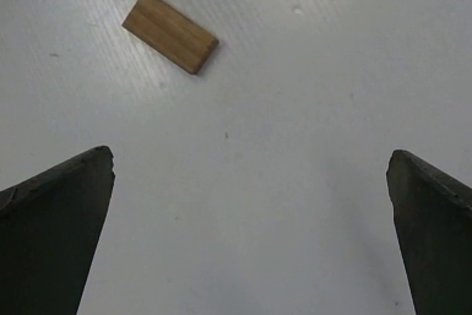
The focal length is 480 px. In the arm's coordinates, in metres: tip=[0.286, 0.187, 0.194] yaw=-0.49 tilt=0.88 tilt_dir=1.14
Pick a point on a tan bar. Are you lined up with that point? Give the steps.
Tan bar: pixel (172, 30)
Spot straight below the gripper: (280, 129)
Error right in the picture: about -0.071 m
Error up in the picture: about 0.067 m
Picture right, in the arm's axes = (cos(yaw), sin(yaw)) = (cos(-0.49), sin(-0.49)) = (0.882, -0.471)
Picture up, in the arm's axes = (-sin(yaw), cos(yaw)) = (0.471, 0.882)
Move = error right * picture right + error up * picture up = -0.071 * (0.882, -0.471) + 0.067 * (0.471, 0.882) = (-0.031, 0.093) m
Target = tip + move = (0.286, 0.187) + (-0.031, 0.093) = (0.255, 0.280) m
Distance to move = sqrt((-0.031)^2 + 0.093^2) = 0.098 m
Lined up (within 0.02 m)? 0.098 >= 0.02, so no
